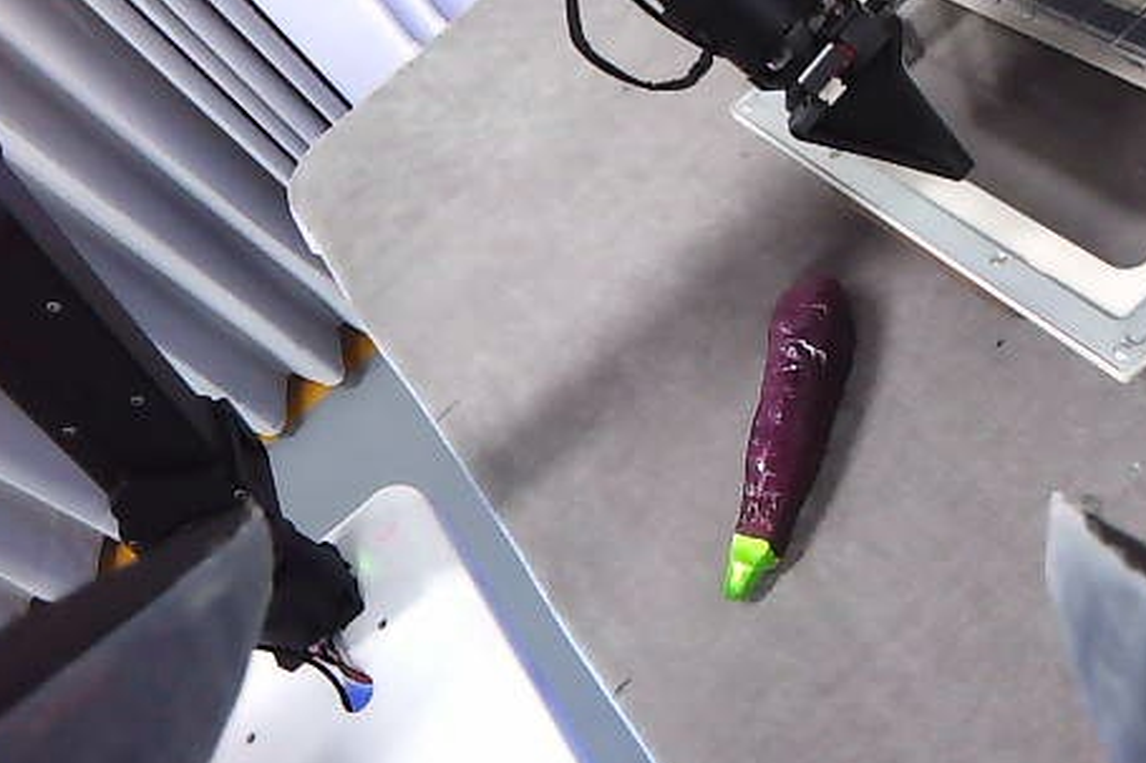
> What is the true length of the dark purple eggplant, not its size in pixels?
16.1 centimeters
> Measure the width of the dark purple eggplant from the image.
4.0 centimeters
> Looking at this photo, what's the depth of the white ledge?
56.5 centimeters
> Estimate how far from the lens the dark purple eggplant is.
54.8 centimeters
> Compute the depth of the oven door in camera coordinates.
52.3 centimeters
